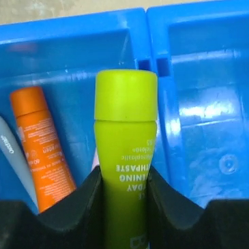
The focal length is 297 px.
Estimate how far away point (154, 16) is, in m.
0.17
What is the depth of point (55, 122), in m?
0.28
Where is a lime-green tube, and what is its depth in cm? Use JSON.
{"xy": [125, 127], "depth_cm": 12.1}
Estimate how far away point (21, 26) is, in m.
0.17
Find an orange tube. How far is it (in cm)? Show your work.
Pixel: (40, 147)
Edges: (24, 152), (59, 143)
Apparent size = √((59 - 24)² + (152 - 143)²) = 36 px
True size ≈ 3.0 cm
Distance = focal length × true size / apparent size = 297 × 3.0 / 36 = 24.8 cm
